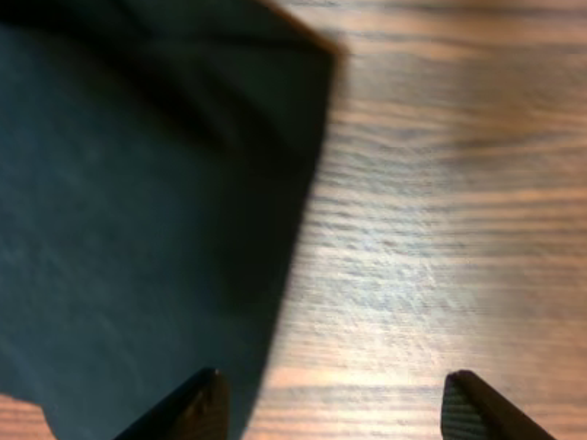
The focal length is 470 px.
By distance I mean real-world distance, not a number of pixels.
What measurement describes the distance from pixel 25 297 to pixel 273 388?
0.326ft

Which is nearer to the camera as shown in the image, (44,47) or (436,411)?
(44,47)

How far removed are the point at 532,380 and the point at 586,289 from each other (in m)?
0.040

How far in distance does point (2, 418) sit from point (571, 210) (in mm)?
262

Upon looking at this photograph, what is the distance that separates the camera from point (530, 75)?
107 millimetres

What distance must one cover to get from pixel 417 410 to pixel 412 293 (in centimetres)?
5.4

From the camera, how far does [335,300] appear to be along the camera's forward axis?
154 mm

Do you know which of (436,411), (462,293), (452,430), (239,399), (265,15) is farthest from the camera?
(239,399)

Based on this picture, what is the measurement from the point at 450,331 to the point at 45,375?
0.168 metres

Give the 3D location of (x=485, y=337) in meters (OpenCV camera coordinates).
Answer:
(0.062, 0.038, 0.147)

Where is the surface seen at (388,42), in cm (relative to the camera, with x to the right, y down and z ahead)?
(2.3, -4.3, 11.2)

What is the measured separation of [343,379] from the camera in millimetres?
171

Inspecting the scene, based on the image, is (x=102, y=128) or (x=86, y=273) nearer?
(x=102, y=128)

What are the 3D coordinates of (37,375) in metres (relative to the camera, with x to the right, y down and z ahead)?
(-0.108, 0.066, 0.210)

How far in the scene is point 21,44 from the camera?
0.443 ft

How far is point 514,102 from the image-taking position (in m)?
0.111

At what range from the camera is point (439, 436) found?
174 millimetres

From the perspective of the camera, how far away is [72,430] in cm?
22.4

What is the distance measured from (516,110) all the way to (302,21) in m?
0.057

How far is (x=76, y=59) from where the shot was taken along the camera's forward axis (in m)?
0.133

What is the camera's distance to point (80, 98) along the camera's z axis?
0.139m

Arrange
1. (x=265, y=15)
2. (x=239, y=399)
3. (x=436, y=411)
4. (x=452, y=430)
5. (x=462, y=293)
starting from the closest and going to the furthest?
(x=452, y=430), (x=265, y=15), (x=462, y=293), (x=436, y=411), (x=239, y=399)
